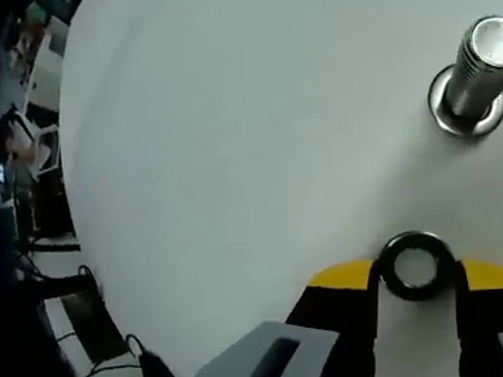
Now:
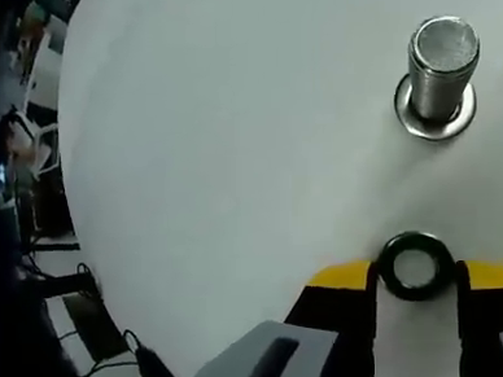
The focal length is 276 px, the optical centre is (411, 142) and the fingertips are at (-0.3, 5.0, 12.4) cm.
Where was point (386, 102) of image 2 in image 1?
[416, 101]
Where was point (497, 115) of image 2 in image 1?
out of view
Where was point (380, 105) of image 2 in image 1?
[406, 104]
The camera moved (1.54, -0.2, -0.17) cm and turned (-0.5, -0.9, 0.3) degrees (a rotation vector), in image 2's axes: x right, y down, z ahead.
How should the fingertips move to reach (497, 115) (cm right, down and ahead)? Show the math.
Match in image 1: out of view, so can't triangulate
Depth: about 13.5 cm
Right of the camera = (x - centre x) * depth / focal length = (497 - 411) * 13.5 / 276 = 4.2 cm
Down from the camera = (y - centre y) * depth / focal length = (115 - 142) * 13.5 / 276 = -1.3 cm
From the fingertips = (right, down, depth) - fingertips = (4.2, -1.3, 13.5) - (-0.3, 5.0, 12.4) = (4.5, -6.3, 1.1) cm
If I closed now, would that point be between the fingertips? no
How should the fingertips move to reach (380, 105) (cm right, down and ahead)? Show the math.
Match in image 1: (406, 104)
Lens distortion: small
Without the rotation = (406, 104) rotated by (0.5, 0.9, -0.3) degrees = (410, 102)
Disparity in x = 410 - 380 = 30 px
Pixels from centre = 410 - 411 = -1 px
Depth = (focal length * move right - pixels from centre * move ahead) / disparity = (276 * 1.54 - (-1) * (-0.17)) / 30 = (425.04 - 0.17) / 30 = 424.87 / 30 = 14.2 cm
Right of the camera = (x - centre x) * depth / focal length = (380 - 411) * 14.2 / 276 = -1.6 cm
Down from the camera = (y - centre y) * depth / focal length = (105 - 142) * 14.2 / 276 = -1.9 cm
From the fingertips = (right, down, depth) - fingertips = (-1.6, -1.9, 14.2) - (-0.3, 5.0, 12.4) = (-1.3, -6.9, 1.8) cm
If I closed now, would that point be between the fingertips? no
